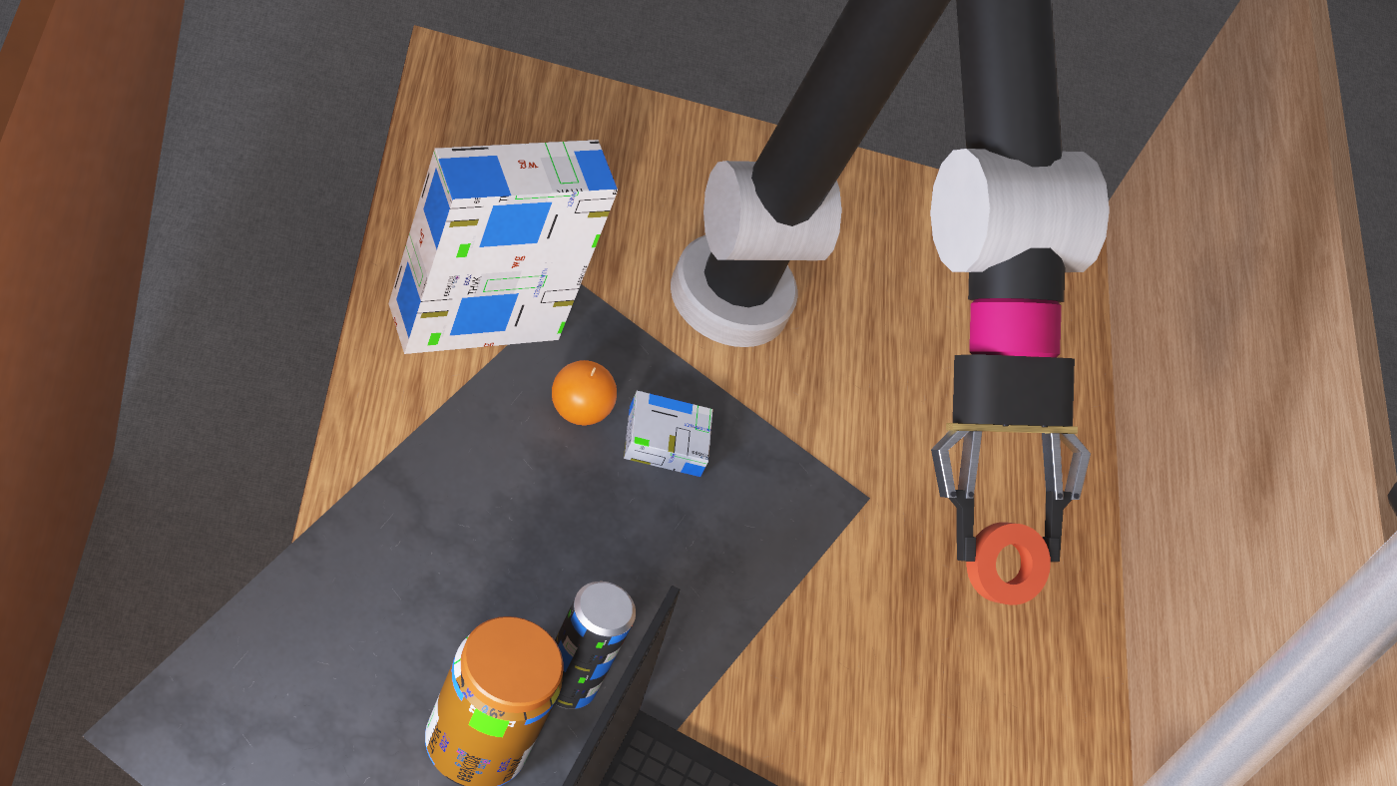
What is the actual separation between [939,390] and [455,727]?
0.71 m

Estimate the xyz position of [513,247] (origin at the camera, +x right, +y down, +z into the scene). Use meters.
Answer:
(-0.169, -0.132, 2.039)

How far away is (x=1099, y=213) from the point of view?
1729 millimetres

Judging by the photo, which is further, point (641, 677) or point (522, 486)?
point (522, 486)

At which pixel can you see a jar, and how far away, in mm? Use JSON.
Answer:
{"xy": [494, 702], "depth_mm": 1765}

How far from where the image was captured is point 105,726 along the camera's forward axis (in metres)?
1.81

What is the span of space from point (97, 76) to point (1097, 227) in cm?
79.9

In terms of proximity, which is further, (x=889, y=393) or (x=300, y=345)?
(x=300, y=345)

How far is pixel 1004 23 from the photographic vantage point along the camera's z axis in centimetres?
172.3

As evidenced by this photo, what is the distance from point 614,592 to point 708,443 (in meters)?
0.30

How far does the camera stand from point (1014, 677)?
2108mm

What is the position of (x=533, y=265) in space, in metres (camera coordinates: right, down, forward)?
(-0.153, -0.118, 2.072)

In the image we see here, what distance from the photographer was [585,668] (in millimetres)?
1887

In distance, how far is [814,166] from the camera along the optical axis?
2058 mm

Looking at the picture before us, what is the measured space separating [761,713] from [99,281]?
2.630ft

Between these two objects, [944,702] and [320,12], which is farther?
[320,12]

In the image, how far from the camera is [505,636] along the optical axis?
70.80 inches

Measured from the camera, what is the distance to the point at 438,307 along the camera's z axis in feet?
6.82
